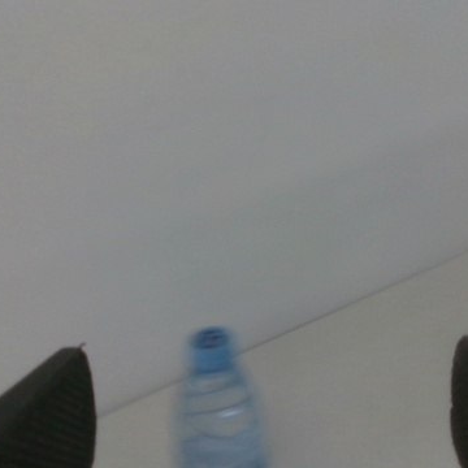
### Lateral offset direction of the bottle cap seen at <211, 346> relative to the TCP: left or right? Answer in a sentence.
To bring the tool in line with the bottle cap seen at <211, 346>, nudge it left.

